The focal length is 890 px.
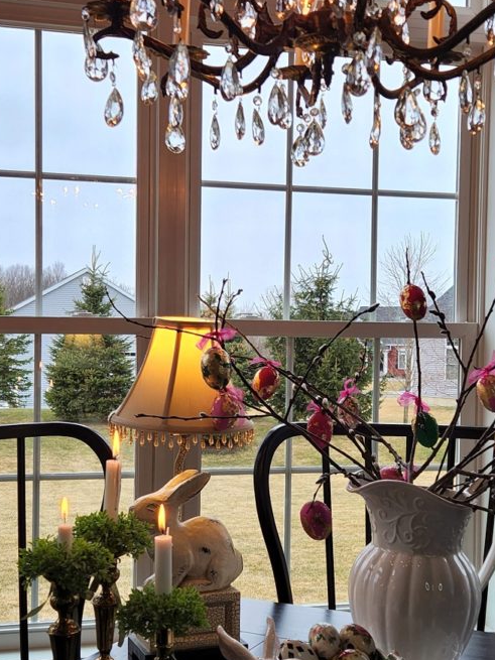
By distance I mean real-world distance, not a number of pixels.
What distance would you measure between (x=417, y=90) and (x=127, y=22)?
481 mm

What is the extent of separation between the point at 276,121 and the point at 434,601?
2.33 ft

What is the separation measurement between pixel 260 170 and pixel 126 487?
0.99 meters

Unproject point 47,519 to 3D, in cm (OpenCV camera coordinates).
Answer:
(-55, 52, 242)

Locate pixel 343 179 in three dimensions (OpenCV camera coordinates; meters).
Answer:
(0.29, -0.45, 2.66)

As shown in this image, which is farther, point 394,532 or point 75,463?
point 75,463

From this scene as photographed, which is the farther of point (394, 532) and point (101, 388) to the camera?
point (101, 388)

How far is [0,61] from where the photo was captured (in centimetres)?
242

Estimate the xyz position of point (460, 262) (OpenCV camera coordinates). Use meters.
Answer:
(0.66, -0.21, 2.75)

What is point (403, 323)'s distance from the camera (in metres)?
2.67

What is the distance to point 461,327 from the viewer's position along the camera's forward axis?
8.91 feet

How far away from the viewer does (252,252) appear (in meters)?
2.58

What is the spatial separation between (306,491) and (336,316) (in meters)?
0.52

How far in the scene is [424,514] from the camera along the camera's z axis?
1196 millimetres

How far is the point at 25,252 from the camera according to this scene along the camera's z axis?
2.43 metres

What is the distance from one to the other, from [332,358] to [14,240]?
975 millimetres

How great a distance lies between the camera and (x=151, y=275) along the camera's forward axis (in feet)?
8.16

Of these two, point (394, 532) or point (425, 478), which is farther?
point (425, 478)

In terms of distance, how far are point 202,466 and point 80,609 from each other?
1.44m

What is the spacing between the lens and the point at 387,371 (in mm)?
2671

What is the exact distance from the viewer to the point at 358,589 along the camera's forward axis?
4.16 ft
